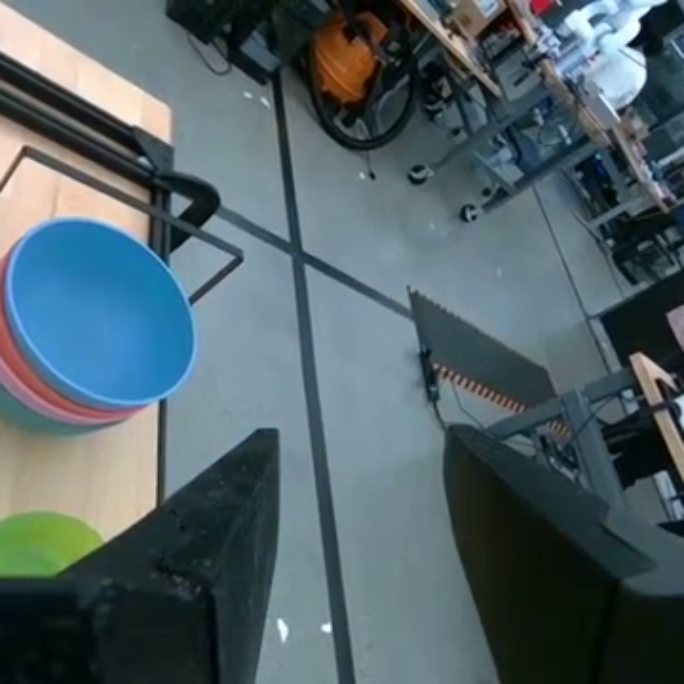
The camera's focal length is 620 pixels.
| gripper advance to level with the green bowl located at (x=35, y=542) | 26.4 cm. |
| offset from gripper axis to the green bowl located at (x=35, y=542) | 20.2 cm left, then 23.1 cm down. |
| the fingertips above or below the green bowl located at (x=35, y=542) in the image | Above. |
